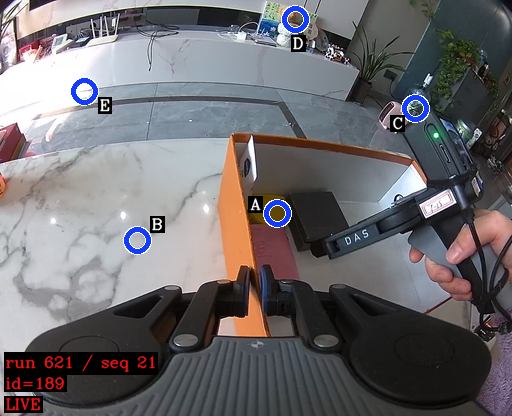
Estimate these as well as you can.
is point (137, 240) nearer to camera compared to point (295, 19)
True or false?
True

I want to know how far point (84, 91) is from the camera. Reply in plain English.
Looking through the camera, point (84, 91) is about 97.4 centimetres away.

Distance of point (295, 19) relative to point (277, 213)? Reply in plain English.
Taking depth into account, point (277, 213) and point (295, 19) are 147.1 centimetres apart.

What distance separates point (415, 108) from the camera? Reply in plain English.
By my estimate, point (415, 108) is 170.8 centimetres from the camera.

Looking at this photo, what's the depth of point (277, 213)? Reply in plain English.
The z-distance from the camera to point (277, 213) is 27.9 centimetres.

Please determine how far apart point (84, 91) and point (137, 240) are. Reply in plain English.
Between point (84, 91) and point (137, 240), the distance is 135.3 centimetres.

